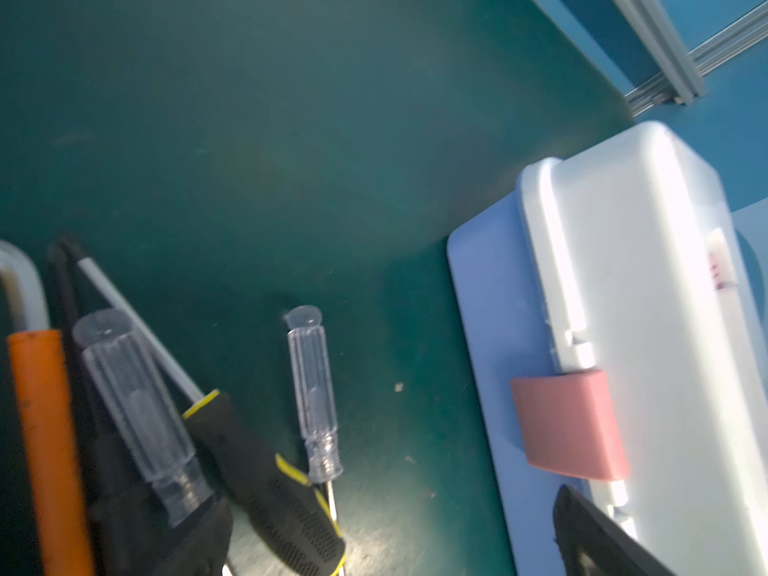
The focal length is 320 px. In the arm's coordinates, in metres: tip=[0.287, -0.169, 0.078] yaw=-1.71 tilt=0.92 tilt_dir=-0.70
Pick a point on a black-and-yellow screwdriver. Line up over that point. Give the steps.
Black-and-yellow screwdriver: pixel (261, 464)
Going straight down, the gripper lands at: (306, 464)
Error right in the picture ≈ -0.023 m
Error up in the picture ≈ 0.004 m
Picture right, in the arm's axes = (cos(yaw), sin(yaw)) = (cos(-1.71), sin(-1.71)) = (-0.139, -0.990)
Picture up, in the arm's axes = (-sin(yaw), cos(yaw)) = (0.990, -0.139)
Move = error right × picture right + error up × picture up = -0.023 × (-0.139, -0.990) + 0.004 × (0.990, -0.139) = (0.007, 0.022) m
Goal = tip + move = (0.287, -0.169) + (0.007, 0.022) = (0.294, -0.147) m
Length of the move = √(0.007² + 0.022²) = 0.023 m
Lined up before the move (within 0.02 m)? 0.023 ≥ 0.02, so no
